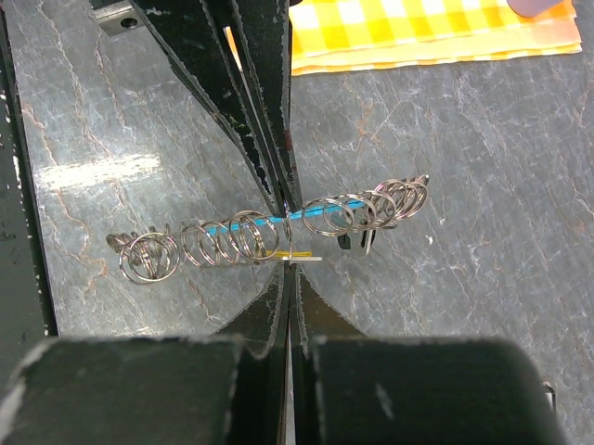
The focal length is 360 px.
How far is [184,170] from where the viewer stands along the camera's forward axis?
320 millimetres

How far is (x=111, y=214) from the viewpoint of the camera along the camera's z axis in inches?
11.86

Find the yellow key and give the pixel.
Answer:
(277, 252)

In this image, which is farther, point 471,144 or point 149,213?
point 471,144

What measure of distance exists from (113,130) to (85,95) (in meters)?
0.036

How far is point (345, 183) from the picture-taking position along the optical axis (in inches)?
14.15

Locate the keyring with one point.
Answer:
[232, 232]

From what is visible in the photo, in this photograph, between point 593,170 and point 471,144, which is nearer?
point 471,144

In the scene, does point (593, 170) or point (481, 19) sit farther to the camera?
point (593, 170)

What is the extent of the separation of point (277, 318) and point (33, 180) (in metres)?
0.291

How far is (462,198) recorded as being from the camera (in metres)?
0.395

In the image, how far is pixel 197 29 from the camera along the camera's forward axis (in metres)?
0.091

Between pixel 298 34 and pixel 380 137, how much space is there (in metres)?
0.131

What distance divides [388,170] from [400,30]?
0.505 feet

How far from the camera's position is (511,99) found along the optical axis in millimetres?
426

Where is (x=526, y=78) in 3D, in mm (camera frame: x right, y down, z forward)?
(281, -176, 435)

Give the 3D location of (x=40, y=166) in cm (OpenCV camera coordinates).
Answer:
(-20.6, -4.6, 29.0)

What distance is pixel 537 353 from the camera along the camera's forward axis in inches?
15.89

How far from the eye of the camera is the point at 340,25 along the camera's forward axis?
0.368 m
